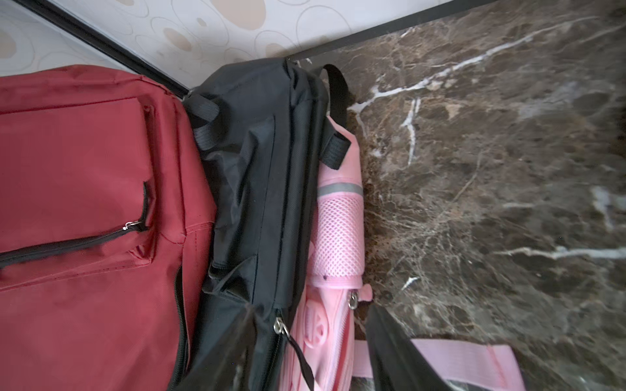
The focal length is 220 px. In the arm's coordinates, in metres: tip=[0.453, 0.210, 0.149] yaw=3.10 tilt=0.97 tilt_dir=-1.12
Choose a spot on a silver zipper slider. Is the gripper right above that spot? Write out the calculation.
Silver zipper slider: pixel (279, 326)
Spot straight below the gripper: (396, 300)
Offset right in the picture ≈ -0.072 m
Offset up in the picture ≈ -0.017 m
Picture right, in the arm's axes = (cos(yaw), sin(yaw)) = (cos(3.10), sin(3.10)) = (-0.999, 0.042)
Picture up, in the arm's axes = (-sin(yaw), cos(yaw)) = (-0.042, -0.999)
Move = offset right * picture right + offset up * picture up = -0.072 * (-0.999, 0.042) + (-0.017) * (-0.042, -0.999) = (0.073, 0.014) m
Goal = tip + move = (0.453, 0.210) + (0.073, 0.014) = (0.526, 0.224) m
Length of the move = sqrt(0.073^2 + 0.014^2) = 0.074 m
Lined up (within 0.02 m)? 0.074 >= 0.02, so no
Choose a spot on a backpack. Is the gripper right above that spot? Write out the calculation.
Backpack: pixel (107, 210)
Spot straight below the gripper: (396, 300)
Offset right in the picture ≈ -0.257 m
Offset up in the picture ≈ 0.079 m
Picture right, in the arm's axes = (cos(yaw), sin(yaw)) = (cos(3.10), sin(3.10)) = (-0.999, 0.042)
Picture up, in the arm's axes = (-sin(yaw), cos(yaw)) = (-0.042, -0.999)
Move = offset right * picture right + offset up * picture up = -0.257 * (-0.999, 0.042) + 0.079 * (-0.042, -0.999) = (0.253, -0.090) m
Goal = tip + move = (0.453, 0.210) + (0.253, -0.090) = (0.706, 0.120) m
Length of the move = sqrt(0.253^2 + (-0.090)^2) = 0.269 m
Lined up (within 0.02 m)? 0.269 >= 0.02, so no
